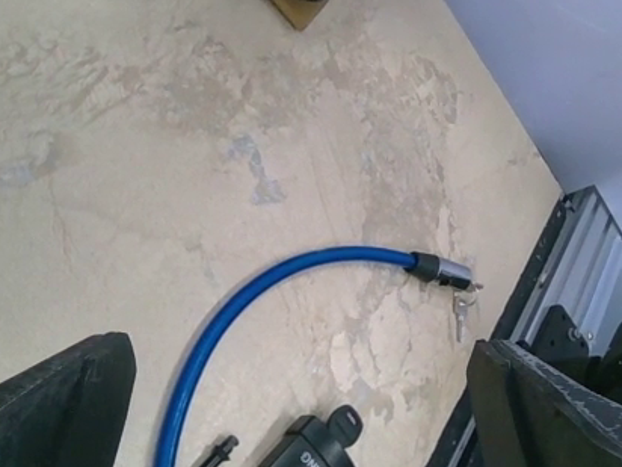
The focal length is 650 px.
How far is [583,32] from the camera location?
689 millimetres

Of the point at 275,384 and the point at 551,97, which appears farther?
the point at 551,97

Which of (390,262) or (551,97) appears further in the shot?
(551,97)

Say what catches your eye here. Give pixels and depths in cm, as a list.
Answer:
- key [344,419]: 45.2 cm

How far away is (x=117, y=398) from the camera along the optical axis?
0.138 metres

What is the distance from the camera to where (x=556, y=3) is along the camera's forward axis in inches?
26.96

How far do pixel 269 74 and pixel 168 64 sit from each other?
87mm

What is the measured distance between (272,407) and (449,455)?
0.182 metres

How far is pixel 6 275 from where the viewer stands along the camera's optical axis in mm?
357

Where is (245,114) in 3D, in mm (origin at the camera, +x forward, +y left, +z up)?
(488, 48, 89)

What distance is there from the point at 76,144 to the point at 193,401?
0.567 ft

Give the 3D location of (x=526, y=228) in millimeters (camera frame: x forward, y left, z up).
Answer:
(692, -231, 5)

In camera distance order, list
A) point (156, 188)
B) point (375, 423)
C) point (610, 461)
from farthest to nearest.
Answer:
point (375, 423)
point (156, 188)
point (610, 461)

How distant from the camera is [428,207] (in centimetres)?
59.6

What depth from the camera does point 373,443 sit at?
488mm

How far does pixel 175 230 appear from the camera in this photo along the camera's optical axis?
42.8 centimetres

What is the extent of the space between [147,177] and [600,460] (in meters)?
0.379

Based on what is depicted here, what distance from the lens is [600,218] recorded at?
0.788 meters
